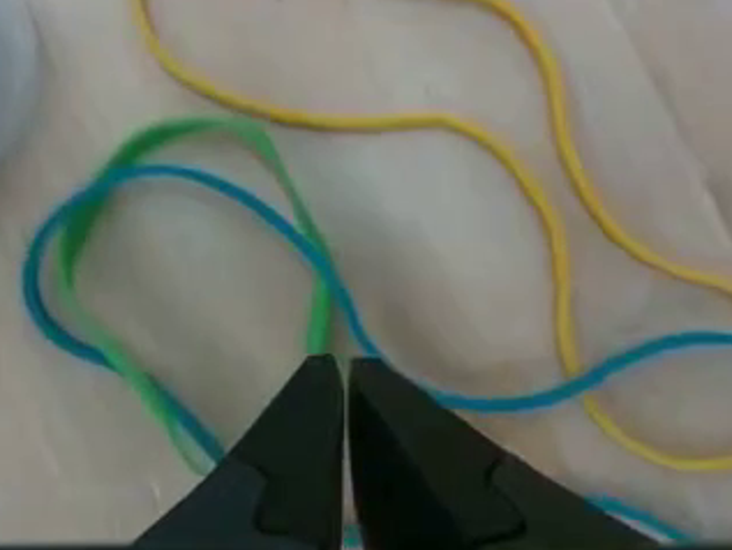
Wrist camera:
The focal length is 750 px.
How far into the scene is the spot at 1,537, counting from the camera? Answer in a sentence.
The depth of the spot at 1,537 is 5.2 inches.

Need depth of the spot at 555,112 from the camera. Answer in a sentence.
As far as I can tell, the spot at 555,112 is 5.4 inches from the camera.

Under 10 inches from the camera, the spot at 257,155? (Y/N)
Y

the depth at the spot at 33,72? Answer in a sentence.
The distance from the camera to the spot at 33,72 comes out to 5.2 inches.

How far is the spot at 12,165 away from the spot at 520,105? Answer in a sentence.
The estimated distance from the spot at 520,105 to the spot at 12,165 is 3.7 inches.

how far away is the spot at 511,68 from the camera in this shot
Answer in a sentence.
The camera is separated from the spot at 511,68 by 5.5 inches.

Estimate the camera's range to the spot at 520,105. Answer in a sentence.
Measured from the camera, the spot at 520,105 is 5.4 inches away.

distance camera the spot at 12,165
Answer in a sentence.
The image puts the spot at 12,165 at a depth of 5.2 inches.

